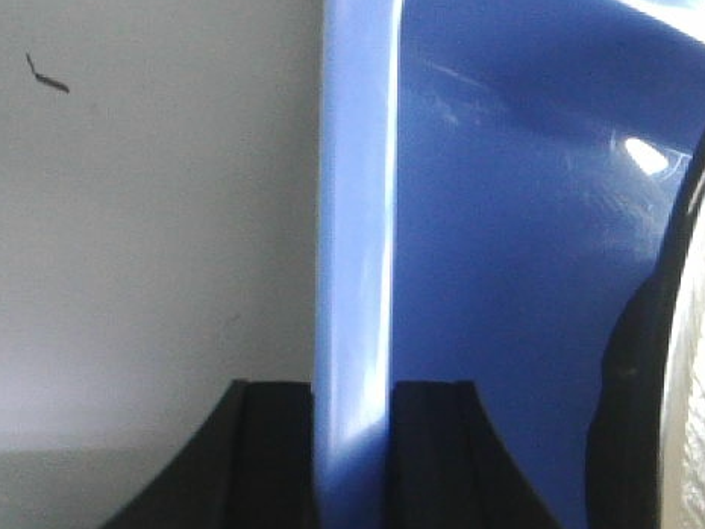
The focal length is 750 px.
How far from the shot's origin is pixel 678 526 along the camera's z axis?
0.564 ft

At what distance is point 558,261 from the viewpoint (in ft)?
0.77

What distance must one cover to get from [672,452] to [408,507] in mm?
60

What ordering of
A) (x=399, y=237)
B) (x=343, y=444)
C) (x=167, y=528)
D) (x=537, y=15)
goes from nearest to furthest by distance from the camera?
1. (x=167, y=528)
2. (x=343, y=444)
3. (x=537, y=15)
4. (x=399, y=237)

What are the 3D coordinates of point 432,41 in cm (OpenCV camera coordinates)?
(2.0, -5.5, 18.3)

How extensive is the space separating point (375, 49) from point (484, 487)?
2.57 inches

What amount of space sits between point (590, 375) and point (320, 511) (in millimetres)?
164

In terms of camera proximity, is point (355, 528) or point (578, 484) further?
point (578, 484)

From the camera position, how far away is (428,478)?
0.285ft

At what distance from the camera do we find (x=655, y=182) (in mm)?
245

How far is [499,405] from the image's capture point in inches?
8.73

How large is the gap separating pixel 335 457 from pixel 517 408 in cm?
14.1

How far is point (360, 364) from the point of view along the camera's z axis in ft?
0.34

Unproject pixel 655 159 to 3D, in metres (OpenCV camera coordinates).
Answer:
(0.098, -0.034, 0.243)

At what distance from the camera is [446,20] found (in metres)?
0.17

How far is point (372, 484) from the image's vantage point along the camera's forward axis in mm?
99

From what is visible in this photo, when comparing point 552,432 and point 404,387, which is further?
point 552,432

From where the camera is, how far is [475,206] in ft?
0.73

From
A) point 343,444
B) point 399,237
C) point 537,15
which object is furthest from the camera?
point 399,237

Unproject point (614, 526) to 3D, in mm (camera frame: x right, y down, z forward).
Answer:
(46, 46, 134)

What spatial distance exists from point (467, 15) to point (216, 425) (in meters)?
0.11

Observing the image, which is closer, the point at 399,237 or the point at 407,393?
the point at 407,393

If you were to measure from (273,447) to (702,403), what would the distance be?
0.13 metres
